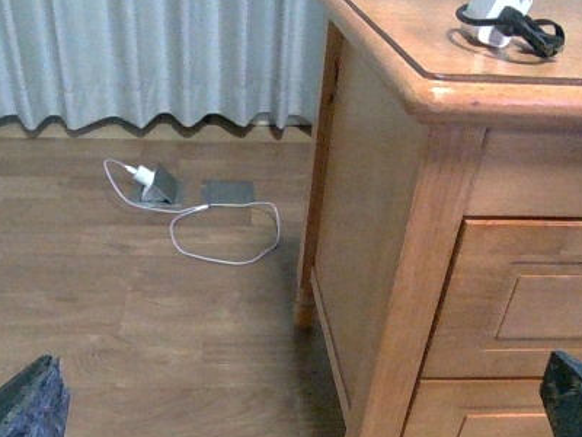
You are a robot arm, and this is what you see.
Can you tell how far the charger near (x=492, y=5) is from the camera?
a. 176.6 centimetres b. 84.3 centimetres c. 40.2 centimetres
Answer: c
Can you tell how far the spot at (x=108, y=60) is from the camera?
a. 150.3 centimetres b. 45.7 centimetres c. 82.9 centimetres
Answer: a
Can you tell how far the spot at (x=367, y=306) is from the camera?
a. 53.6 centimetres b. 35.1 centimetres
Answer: a
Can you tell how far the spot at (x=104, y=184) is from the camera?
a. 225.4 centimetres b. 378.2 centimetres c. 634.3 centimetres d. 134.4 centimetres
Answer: d
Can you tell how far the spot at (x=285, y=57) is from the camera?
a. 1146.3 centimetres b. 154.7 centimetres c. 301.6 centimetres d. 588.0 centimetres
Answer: b
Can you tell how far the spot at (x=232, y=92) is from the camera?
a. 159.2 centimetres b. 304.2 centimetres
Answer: a
